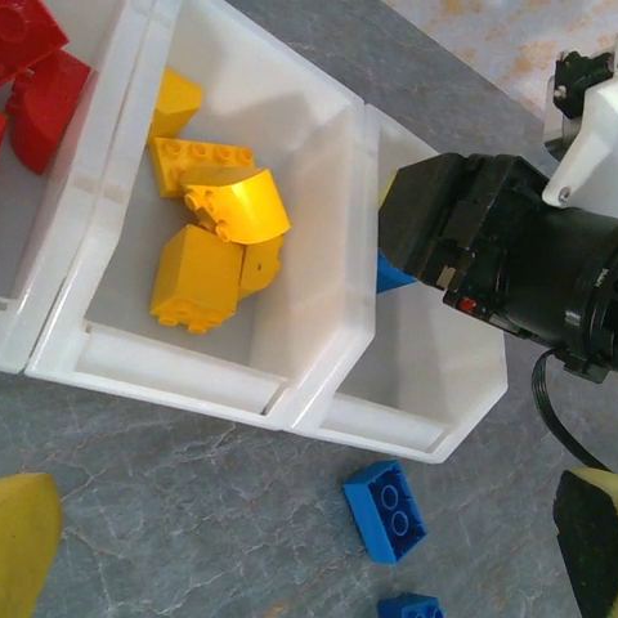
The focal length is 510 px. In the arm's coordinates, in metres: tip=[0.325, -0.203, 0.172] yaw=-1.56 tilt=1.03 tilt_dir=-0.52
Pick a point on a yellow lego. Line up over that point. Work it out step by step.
Yellow lego: at (198, 271)
Where the gripper would land: (63, 506)
Gap right in the image ≈ 0.034 m
Gap up in the image ≈ 0.104 m
Image right, in the arm's axes = (cos(yaw), sin(yaw)) = (cos(-1.56), sin(-1.56)) = (0.011, -1.000)
Image up, in the arm's axes = (-sin(yaw), cos(yaw)) = (1.000, 0.011)
Move = gap right * image right + gap up * image up = 0.034 * (0.011, -1.000) + 0.104 * (1.000, 0.011) = (0.104, -0.033) m
New position = tip + move = (0.325, -0.203) + (0.104, -0.033) = (0.429, -0.236) m
Length of the move = sqrt(0.104^2 + (-0.033)^2) = 0.109 m
Lined up to begin with (within 0.02 m)? 0.109 >= 0.02, so no
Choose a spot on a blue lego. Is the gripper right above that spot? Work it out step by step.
Blue lego: at (379, 496)
Where the gripper would land: (63, 506)
Gap right in the image ≈ 0.163 m
Gap up in the image ≈ 0.005 m
Image right, in the arm's axes = (cos(yaw), sin(yaw)) = (cos(-1.56), sin(-1.56)) = (0.011, -1.000)
Image up, in the arm's axes = (-sin(yaw), cos(yaw)) = (1.000, 0.011)
Move = gap right * image right + gap up * image up = 0.163 * (0.011, -1.000) + 0.005 * (1.000, 0.011) = (0.007, -0.163) m
New position = tip + move = (0.325, -0.203) + (0.007, -0.163) = (0.332, -0.366) m
Length of the move = sqrt(0.007^2 + (-0.163)^2) = 0.163 m
Lined up (within 0.02 m)? 0.163 >= 0.02, so no
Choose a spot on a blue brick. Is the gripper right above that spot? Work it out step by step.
Blue brick: at (394, 282)
Where the gripper would land: (63, 506)
Gap right in the image ≈ 0.177 m
Gap up in the image ≈ 0.138 m
Image right, in the arm's axes = (cos(yaw), sin(yaw)) = (cos(-1.56), sin(-1.56)) = (0.011, -1.000)
Image up, in the arm's axes = (-sin(yaw), cos(yaw)) = (1.000, 0.011)
Move = gap right * image right + gap up * image up = 0.177 * (0.011, -1.000) + 0.138 * (1.000, 0.011) = (0.140, -0.175) m
New position = tip + move = (0.325, -0.203) + (0.140, -0.175) = (0.465, -0.378) m
Length of the move = sqrt(0.140^2 + (-0.175)^2) = 0.224 m
Lined up (within 0.02 m)? 0.224 >= 0.02, so no
